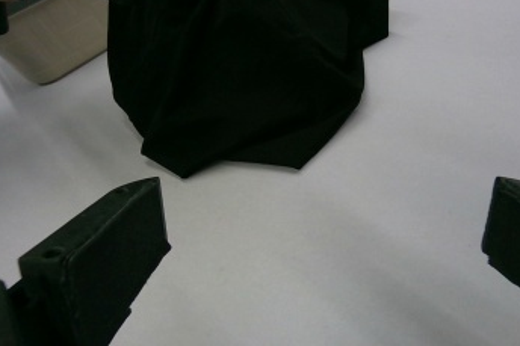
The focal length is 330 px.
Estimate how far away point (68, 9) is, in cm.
33.5
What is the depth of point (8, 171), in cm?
27.8
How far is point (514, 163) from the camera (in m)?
0.17
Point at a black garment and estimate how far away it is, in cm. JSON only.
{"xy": [236, 68], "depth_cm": 21.9}
